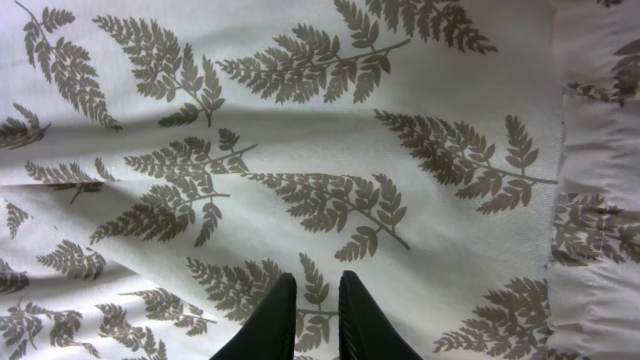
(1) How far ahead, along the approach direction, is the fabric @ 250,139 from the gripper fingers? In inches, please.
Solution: The fabric @ 250,139: 3.6 in.
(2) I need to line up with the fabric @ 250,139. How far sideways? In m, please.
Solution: It's 0.035 m to the left.
